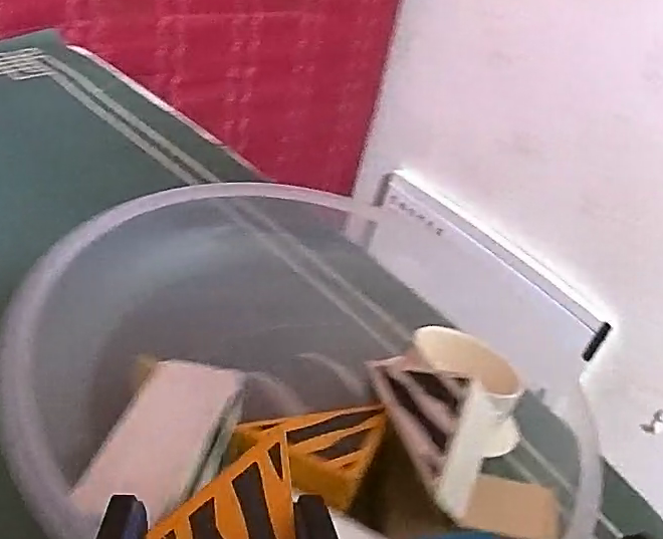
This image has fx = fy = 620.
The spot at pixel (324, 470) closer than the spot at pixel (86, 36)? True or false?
true
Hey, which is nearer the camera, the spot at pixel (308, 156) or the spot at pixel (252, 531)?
the spot at pixel (252, 531)
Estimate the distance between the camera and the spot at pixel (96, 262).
23.4 cm
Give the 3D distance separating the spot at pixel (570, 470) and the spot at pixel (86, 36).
54.4 cm
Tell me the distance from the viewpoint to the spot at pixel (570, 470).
22.2 cm
